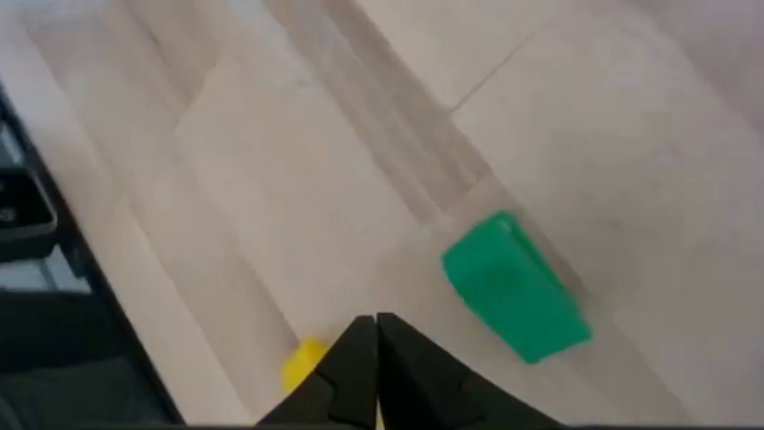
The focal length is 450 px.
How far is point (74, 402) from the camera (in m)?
0.648
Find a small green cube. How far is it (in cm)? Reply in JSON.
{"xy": [516, 285], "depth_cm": 11.1}
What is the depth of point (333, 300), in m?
0.164
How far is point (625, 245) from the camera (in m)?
0.113
